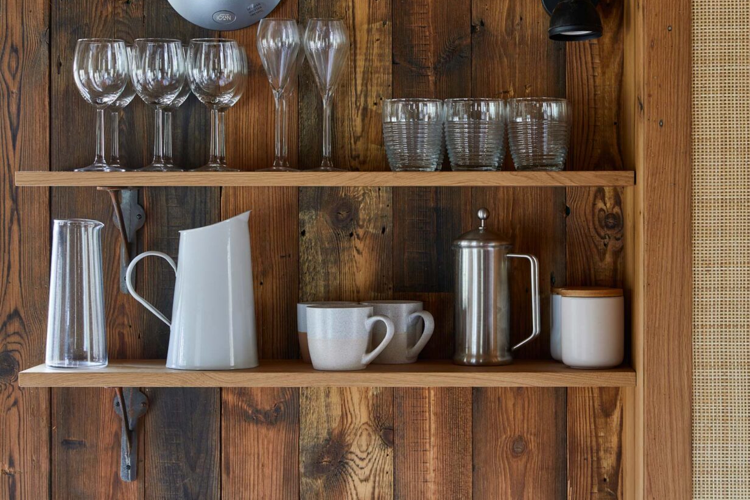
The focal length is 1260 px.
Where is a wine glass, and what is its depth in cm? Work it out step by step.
Position in the image: (326, 71)
Edges: (326, 18), (328, 170)
Span in pixels = sqrt((328 - 326)^2 + (170 - 18)^2) = 152 px
Physical span: about 21.6 cm
Depth = focal length * physical span / span in pixels = 1260 * 21.6 / 152 = 179.1 cm
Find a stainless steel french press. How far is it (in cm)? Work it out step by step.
Position in the image: (487, 295)
Edges: (484, 207), (487, 363)
Span in pixels = sqrt((487 - 484)^2 + (363 - 207)^2) = 156 px
Physical span: about 21.9 cm
Depth = focal length * physical span / span in pixels = 1260 * 21.9 / 156 = 176.9 cm
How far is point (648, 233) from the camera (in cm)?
167.1
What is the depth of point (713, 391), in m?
1.659
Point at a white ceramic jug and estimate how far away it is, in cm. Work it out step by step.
Position in the image: (211, 298)
Edges: (207, 368), (215, 223)
Span in pixels = sqrt((215 - 207)^2 + (368 - 223)^2) = 145 px
Physical span: about 20.1 cm
Depth = focal length * physical span / span in pixels = 1260 * 20.1 / 145 = 174.7 cm
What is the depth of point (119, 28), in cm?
188.7
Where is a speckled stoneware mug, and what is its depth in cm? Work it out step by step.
Position in the image: (343, 335)
Edges: (308, 339), (392, 331)
Span in pixels = sqrt((392 - 308)^2 + (339 - 331)^2) = 84 px
Physical span: about 11.8 cm
Depth = focal length * physical span / span in pixels = 1260 * 11.8 / 84 = 177.0 cm
